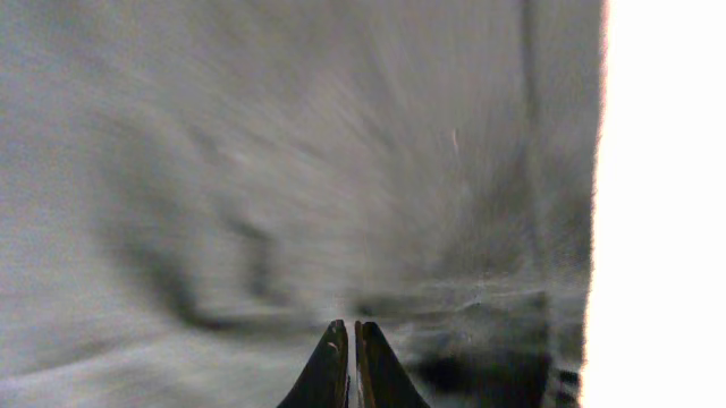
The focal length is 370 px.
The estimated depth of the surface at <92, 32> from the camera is 3 inches.
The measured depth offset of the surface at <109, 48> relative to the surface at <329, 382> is 1 inch.
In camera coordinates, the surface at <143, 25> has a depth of 3 inches.
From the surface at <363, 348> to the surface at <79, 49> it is 4 inches.
